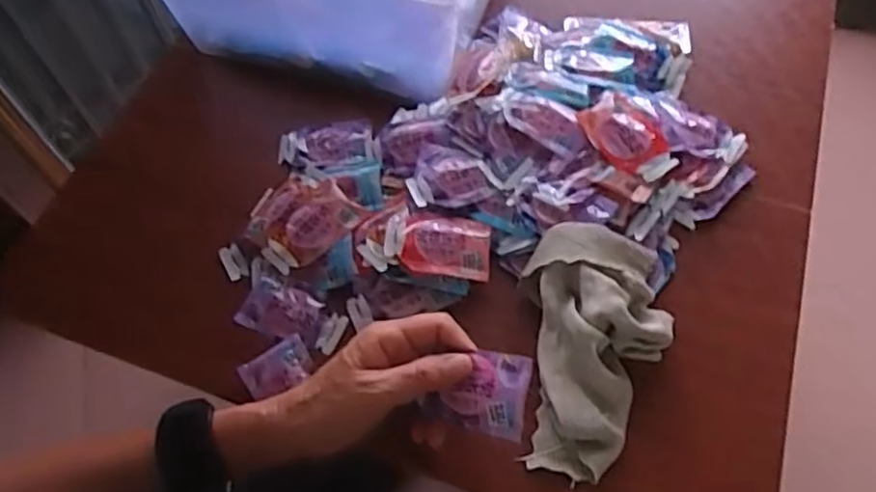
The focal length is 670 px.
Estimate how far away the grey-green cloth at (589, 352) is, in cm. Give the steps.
Edge pixels: (597, 224), (596, 483)
Actual span ≈ 17.6 cm
Span in pixels = sqrt((597 - 596)^2 + (483 - 224)^2) = 259 px
Depth = focal length * actual span / span in pixels = 670 * 17.6 / 259 = 45.5 cm
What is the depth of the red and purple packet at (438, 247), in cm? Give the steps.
Edge pixels: (398, 239), (490, 249)
Actual span ≈ 6.9 cm
Span in pixels = sqrt((490 - 398)^2 + (249 - 239)^2) = 93 px
Depth = focal length * actual span / span in pixels = 670 * 6.9 / 93 = 49.7 cm
